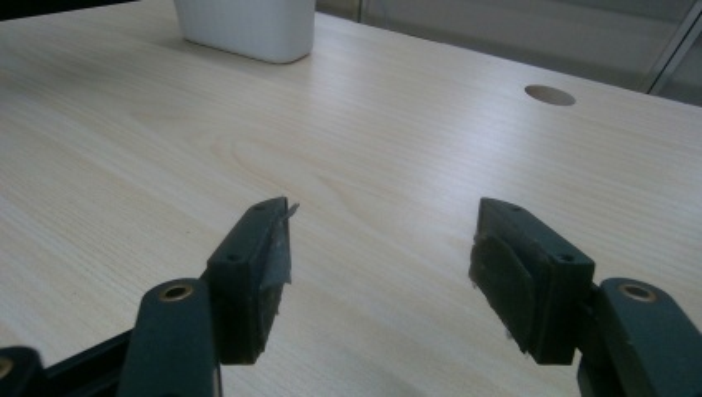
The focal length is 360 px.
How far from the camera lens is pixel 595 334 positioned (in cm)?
6.6

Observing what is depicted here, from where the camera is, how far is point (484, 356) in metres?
0.145

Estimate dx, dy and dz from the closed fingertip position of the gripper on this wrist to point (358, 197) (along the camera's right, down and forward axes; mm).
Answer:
(-4, -7, 102)

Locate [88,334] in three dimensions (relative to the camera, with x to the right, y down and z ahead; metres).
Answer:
(-0.101, 0.053, 0.138)

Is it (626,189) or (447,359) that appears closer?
(447,359)

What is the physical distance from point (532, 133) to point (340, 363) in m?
0.248

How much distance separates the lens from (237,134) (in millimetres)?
257

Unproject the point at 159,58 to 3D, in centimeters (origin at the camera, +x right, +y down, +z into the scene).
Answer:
(-18.7, -13.7, 35.2)

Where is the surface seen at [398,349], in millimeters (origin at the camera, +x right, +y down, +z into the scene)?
(19, 61, 144)

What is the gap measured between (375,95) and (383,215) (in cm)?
16.0

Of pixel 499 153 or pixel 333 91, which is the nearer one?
pixel 499 153

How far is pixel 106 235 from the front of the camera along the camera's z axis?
0.176m

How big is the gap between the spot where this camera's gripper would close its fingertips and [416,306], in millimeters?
67

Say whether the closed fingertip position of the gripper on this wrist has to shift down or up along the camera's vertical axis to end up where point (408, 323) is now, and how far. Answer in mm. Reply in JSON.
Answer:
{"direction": "down", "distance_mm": 47}

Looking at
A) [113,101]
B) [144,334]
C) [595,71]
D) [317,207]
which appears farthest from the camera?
[595,71]

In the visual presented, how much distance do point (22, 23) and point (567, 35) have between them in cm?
156.8

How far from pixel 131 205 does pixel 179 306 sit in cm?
16.1

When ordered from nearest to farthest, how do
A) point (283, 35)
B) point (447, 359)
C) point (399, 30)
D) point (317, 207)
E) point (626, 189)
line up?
point (447, 359) → point (317, 207) → point (626, 189) → point (283, 35) → point (399, 30)

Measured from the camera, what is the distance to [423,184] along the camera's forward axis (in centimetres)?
22.9

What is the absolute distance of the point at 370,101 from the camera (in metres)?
0.315

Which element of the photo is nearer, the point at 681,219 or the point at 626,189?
the point at 681,219

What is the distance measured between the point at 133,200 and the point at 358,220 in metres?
0.124

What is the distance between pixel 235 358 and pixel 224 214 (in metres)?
0.134

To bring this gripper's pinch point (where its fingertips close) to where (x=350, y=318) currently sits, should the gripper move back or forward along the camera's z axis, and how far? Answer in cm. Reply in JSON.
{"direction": "forward", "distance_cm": 4.1}

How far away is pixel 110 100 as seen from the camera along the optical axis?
0.280 m

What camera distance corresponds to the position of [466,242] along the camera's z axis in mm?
193

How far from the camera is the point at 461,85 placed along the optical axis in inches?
14.29
